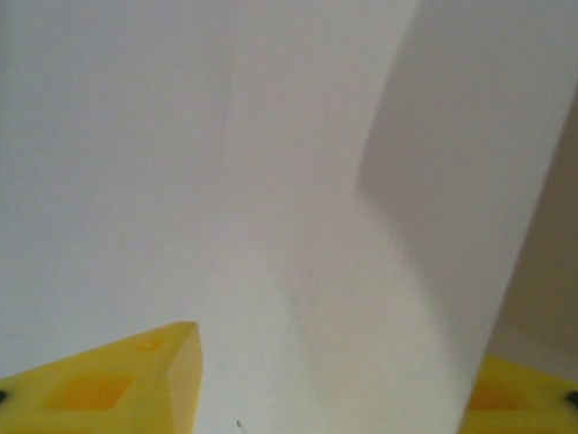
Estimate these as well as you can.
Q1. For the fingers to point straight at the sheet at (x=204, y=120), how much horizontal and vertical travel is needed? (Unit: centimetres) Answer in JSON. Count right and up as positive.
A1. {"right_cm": -2.4, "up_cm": 3.0}

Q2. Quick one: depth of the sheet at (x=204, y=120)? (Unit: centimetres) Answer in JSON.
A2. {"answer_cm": 13.1}

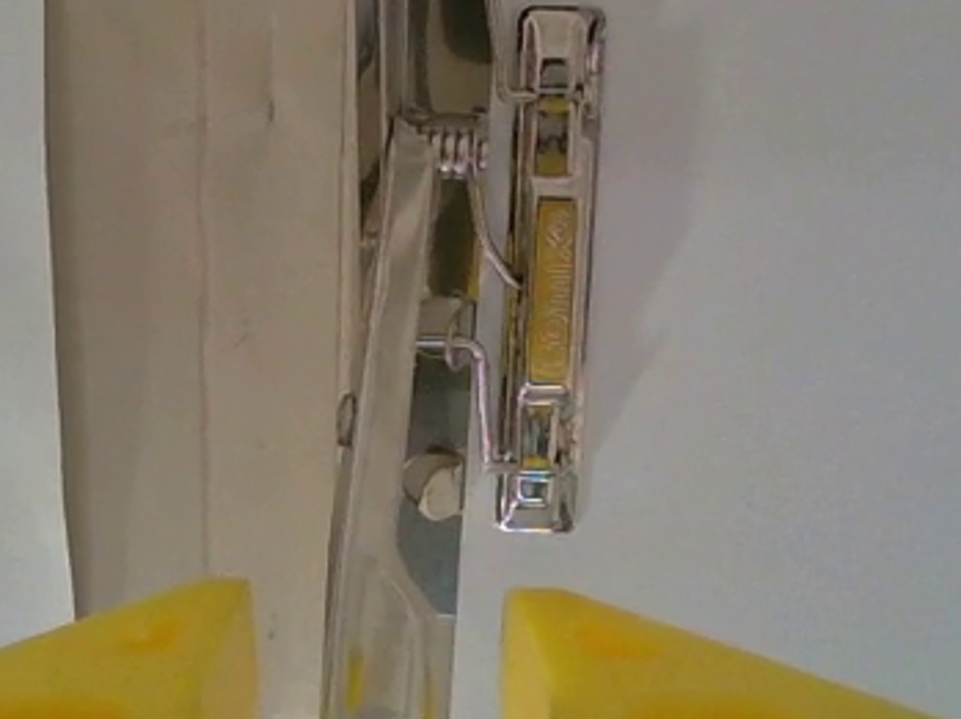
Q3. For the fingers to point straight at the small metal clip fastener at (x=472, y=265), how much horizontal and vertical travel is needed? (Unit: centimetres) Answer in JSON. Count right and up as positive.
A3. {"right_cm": 1.2, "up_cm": 0.7}

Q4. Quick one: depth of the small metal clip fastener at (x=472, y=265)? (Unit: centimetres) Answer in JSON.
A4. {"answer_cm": 14.1}

